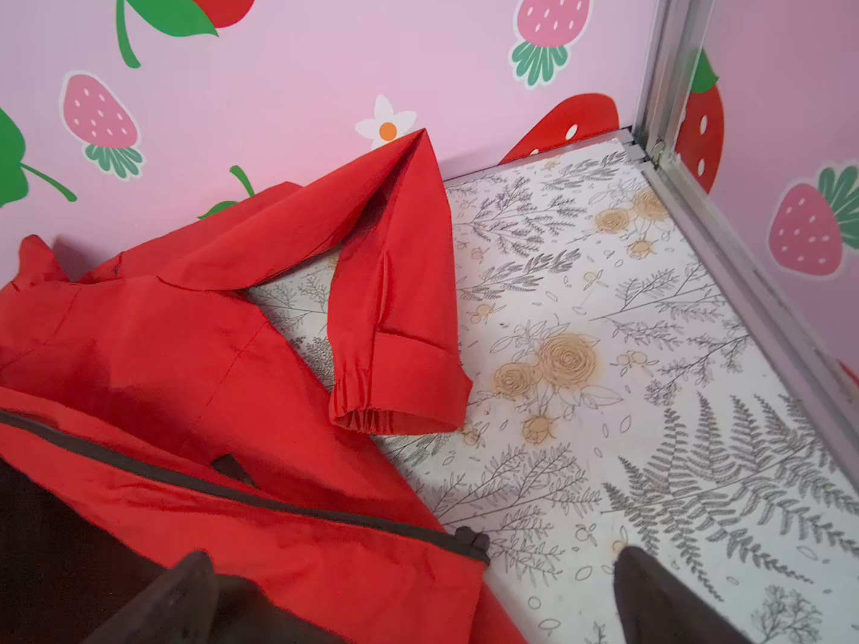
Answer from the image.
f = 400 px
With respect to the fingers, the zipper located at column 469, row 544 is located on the right.
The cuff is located 16cm from the end effector's fingertips.
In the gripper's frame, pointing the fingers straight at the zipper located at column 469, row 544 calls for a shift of 3cm right and 9cm down.
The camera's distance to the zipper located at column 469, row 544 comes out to 21cm.
